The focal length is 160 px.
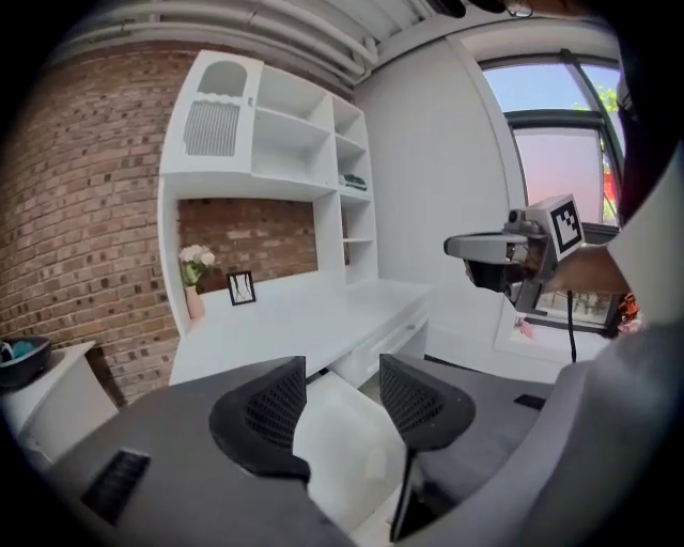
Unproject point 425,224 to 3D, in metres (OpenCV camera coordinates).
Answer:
(0.578, -0.341, 1.033)

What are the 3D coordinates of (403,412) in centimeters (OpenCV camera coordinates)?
(3.1, 7.3, 6.6)

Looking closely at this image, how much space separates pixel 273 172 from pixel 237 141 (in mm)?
347

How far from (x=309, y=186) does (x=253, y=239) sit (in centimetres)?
41.6

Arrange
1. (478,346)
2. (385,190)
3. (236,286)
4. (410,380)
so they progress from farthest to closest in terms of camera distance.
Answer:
(385,190)
(478,346)
(236,286)
(410,380)

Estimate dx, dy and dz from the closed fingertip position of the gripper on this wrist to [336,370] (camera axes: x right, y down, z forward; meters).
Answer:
(-0.027, 0.209, 0.288)

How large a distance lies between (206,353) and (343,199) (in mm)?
925

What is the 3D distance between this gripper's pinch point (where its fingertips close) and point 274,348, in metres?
0.339

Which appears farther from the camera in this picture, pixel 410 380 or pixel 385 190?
pixel 385 190

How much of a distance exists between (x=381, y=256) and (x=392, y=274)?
0.175 meters

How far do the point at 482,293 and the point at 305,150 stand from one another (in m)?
1.418

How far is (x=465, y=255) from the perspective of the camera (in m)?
0.165

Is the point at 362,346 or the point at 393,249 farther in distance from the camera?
the point at 393,249

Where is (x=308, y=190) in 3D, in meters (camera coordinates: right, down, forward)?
(-0.173, -0.413, 0.743)

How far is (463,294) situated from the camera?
92.1 centimetres

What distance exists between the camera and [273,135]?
2.109 feet

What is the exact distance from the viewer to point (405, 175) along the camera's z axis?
1.058 m

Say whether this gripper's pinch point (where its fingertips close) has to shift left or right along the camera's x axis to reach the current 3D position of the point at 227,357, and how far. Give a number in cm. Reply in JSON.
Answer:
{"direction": "left", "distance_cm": 29.2}

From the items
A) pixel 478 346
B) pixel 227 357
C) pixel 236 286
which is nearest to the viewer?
pixel 227 357

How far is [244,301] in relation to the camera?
2.282 feet

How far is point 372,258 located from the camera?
1028 millimetres

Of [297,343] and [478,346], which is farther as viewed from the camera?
[478,346]

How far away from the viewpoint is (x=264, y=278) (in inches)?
34.07

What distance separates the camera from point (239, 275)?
680mm

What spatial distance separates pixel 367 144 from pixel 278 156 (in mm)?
574

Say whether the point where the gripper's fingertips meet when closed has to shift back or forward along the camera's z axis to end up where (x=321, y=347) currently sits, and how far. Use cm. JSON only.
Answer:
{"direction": "forward", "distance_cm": 25.6}

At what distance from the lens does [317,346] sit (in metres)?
0.369
